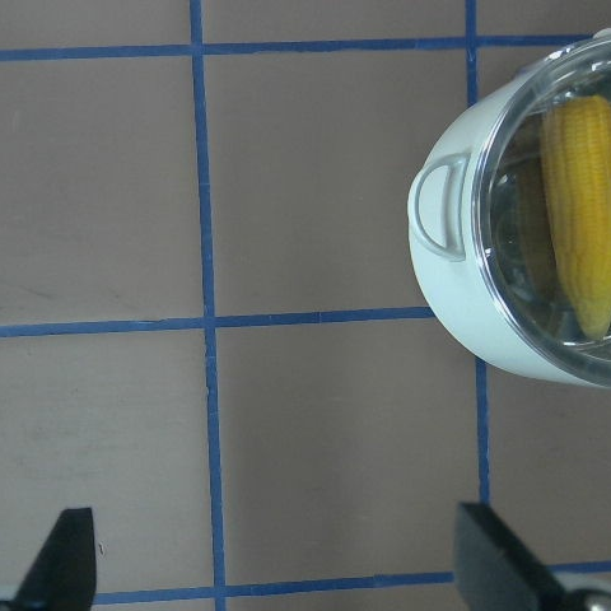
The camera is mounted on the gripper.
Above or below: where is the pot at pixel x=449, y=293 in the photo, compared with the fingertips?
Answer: Above
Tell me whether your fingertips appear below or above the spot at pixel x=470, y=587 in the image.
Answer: Above
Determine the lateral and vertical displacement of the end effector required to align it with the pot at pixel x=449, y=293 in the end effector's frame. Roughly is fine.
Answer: Right 16 centimetres, up 4 centimetres
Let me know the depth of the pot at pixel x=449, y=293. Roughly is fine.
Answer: 44 centimetres
